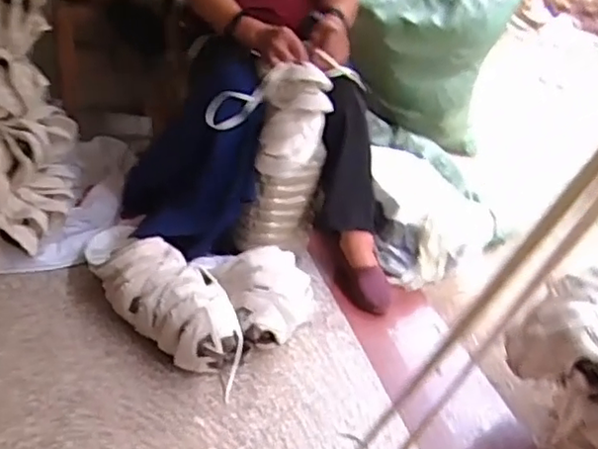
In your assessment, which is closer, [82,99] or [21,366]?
[21,366]

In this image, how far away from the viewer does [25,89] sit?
1.400 meters

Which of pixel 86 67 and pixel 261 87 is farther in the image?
pixel 86 67

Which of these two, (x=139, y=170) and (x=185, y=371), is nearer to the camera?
(x=185, y=371)

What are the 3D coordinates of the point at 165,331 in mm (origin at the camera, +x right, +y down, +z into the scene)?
(-233, 188, 1133)

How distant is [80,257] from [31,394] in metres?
0.381

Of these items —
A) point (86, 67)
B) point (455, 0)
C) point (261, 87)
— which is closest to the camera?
point (261, 87)

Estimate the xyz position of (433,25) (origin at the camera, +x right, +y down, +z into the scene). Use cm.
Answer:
(42.4, -63.0, 209.8)

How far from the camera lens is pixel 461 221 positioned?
165.1 centimetres

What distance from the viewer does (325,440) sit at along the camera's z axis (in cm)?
108.4

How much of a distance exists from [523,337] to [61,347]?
80.7 centimetres

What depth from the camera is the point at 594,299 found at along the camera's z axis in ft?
3.437

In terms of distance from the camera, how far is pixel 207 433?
41.79 inches

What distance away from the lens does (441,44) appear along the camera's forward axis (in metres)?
2.154

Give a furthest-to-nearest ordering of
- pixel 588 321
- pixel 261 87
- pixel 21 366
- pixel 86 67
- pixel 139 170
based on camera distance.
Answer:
pixel 86 67
pixel 139 170
pixel 261 87
pixel 21 366
pixel 588 321

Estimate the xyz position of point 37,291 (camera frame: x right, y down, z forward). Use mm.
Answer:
(-533, 136, 1305)

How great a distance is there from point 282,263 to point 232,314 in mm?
201

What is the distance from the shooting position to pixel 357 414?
115.0 cm

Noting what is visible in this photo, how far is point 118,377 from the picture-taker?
112.9 cm

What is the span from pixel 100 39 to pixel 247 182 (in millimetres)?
753

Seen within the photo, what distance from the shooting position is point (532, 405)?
124.9 centimetres

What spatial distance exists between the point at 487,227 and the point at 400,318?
350 mm

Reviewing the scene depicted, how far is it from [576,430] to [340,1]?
3.399 ft
